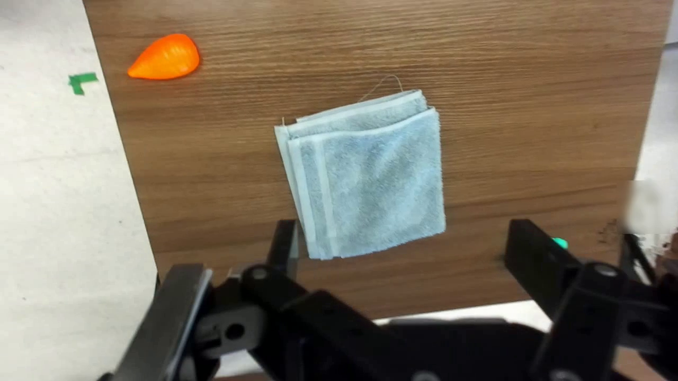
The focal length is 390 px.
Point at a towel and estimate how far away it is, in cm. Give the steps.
Pixel: (376, 186)
Opposite edges: (292, 195), (440, 158)
Size in pixels = √((440 - 292)² + (195 - 158)²) = 153 px
Physical size ≈ 18.1 cm
Distance from the camera = focal length · physical size / size in pixels = 390 · 18.1 / 153 = 46.1 cm
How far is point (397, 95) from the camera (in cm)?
43.3
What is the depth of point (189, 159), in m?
0.442
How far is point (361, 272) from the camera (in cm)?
52.0
